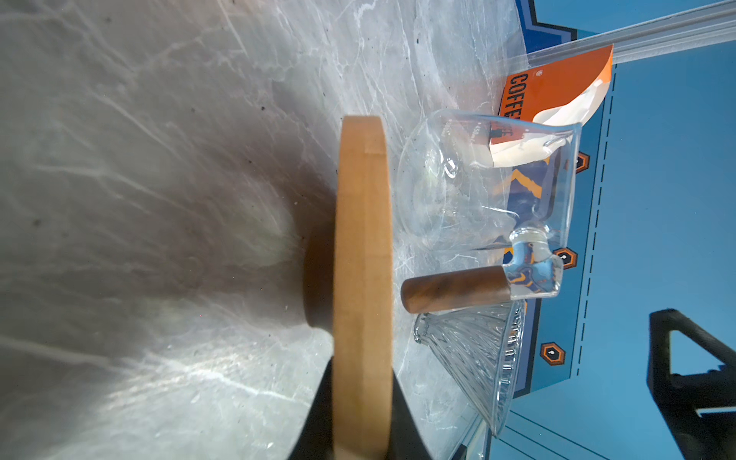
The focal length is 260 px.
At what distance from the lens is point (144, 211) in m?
0.088

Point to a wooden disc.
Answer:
[362, 238]

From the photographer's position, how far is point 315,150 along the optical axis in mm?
142

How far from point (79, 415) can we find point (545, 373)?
742 millimetres

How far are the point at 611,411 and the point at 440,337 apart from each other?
54.2 cm

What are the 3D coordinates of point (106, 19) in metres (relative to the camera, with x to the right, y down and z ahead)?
(-0.075, -0.058, 0.077)

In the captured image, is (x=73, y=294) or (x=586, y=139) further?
(x=586, y=139)

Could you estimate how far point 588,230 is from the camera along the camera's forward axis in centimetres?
54.2

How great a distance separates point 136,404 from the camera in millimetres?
92

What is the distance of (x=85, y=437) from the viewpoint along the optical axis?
0.083 metres

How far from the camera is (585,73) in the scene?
356 mm

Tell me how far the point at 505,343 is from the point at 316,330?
0.134 m

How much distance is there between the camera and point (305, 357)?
0.499ft

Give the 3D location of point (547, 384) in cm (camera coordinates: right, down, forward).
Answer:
(41.4, 32.7, 56.5)

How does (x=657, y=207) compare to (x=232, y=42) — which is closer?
(x=232, y=42)

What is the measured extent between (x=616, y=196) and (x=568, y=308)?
0.772 ft

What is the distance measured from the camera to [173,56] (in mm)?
90

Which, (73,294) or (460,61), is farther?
(460,61)
